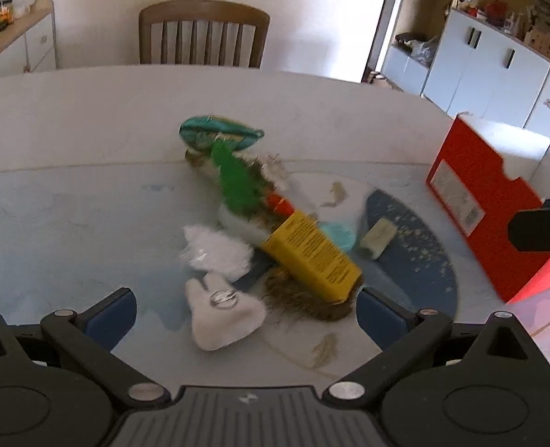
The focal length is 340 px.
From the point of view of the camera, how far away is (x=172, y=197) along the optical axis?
0.32m

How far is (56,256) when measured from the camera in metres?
0.25

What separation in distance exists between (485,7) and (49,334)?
10.192 feet

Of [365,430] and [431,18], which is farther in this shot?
[431,18]

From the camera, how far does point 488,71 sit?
1850 mm

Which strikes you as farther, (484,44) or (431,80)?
(431,80)

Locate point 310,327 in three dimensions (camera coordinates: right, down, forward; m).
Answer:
(0.028, 0.079, 0.254)

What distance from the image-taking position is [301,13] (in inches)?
45.07

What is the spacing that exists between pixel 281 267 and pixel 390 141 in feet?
1.08

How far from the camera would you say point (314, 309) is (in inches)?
10.15

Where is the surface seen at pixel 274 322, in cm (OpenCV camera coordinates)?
(0.0, 7.4, 25.1)

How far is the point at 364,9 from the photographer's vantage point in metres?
1.18

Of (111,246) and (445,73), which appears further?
(445,73)

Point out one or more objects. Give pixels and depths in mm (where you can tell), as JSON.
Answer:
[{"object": "wooden chair", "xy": [204, 34], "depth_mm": 1058}, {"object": "red box", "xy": [488, 220], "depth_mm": 331}, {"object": "ring", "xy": [225, 297]}, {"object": "yellow box", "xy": [311, 255], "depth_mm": 250}, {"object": "teal pouch", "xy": [216, 132], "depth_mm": 332}, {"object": "pale soap bar", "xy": [377, 235], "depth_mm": 321}]

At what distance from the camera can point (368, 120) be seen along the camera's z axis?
53.7 centimetres

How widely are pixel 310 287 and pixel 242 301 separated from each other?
56mm

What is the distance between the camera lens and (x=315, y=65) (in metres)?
1.33

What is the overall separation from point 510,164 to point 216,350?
515 mm
